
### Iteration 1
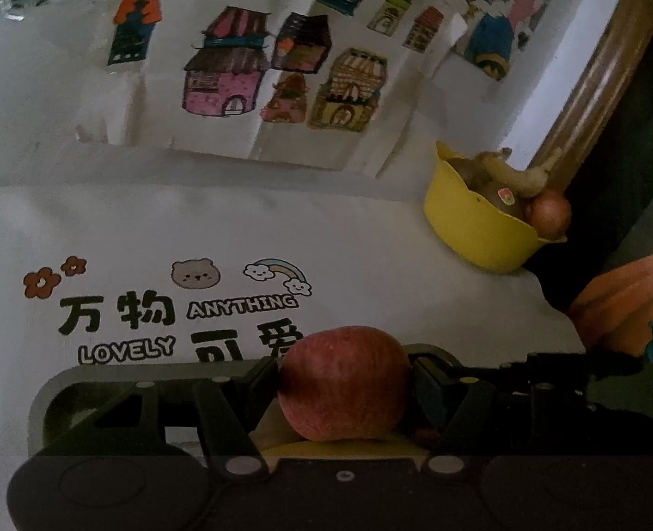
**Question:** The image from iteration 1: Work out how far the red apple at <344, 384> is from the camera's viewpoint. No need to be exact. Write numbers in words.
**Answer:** six inches


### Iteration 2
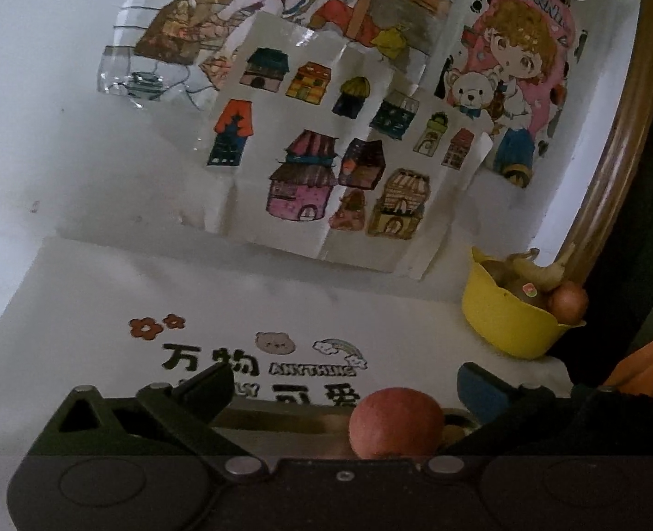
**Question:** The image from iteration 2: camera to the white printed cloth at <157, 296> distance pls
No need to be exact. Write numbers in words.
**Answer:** thirteen inches

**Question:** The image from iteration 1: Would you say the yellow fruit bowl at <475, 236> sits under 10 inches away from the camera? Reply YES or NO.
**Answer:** NO

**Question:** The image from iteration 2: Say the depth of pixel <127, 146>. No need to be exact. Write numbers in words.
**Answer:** thirteen inches

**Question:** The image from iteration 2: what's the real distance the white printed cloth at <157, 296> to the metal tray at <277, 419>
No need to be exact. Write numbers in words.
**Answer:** seven inches

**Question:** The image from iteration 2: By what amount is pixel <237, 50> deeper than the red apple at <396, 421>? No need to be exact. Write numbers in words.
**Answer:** four inches

